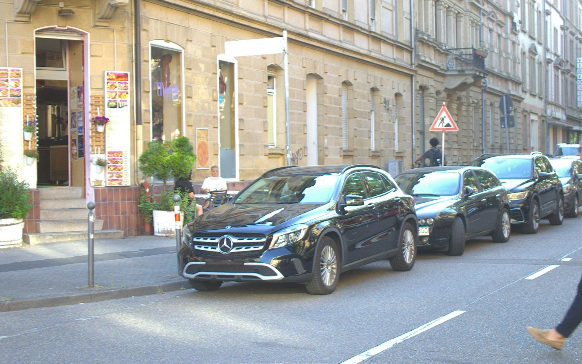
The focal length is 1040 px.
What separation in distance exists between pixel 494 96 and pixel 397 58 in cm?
1683

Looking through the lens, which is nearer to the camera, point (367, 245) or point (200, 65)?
point (367, 245)

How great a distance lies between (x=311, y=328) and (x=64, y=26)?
1082 cm

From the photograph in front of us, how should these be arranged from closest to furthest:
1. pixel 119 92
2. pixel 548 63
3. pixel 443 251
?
pixel 443 251 < pixel 119 92 < pixel 548 63

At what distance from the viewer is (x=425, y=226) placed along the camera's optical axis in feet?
48.3

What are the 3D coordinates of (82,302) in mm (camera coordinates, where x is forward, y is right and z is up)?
(12046, -2396, -1435)

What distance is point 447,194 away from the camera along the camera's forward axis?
19272 mm

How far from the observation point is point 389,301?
1146 cm

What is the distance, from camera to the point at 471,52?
46537 mm

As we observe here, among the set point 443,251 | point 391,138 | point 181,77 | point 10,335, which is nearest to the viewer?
point 10,335

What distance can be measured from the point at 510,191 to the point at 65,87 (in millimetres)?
10494

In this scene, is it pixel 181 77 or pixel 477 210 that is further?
pixel 181 77

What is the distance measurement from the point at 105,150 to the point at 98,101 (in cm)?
89

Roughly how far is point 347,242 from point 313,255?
33.4 inches

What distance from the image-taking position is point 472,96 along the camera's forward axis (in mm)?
46472

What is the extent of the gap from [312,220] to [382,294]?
1.25 m

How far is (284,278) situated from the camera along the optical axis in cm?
1150

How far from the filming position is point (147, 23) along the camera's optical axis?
1959cm

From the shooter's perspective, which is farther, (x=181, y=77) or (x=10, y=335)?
(x=181, y=77)

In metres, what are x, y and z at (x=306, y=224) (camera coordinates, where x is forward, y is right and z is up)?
(11.72, 0.19, -0.52)

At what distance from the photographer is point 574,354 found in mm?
7961

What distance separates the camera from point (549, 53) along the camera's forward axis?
68765 mm

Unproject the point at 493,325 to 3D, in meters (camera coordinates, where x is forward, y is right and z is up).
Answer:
(9.56, 1.88, -1.35)
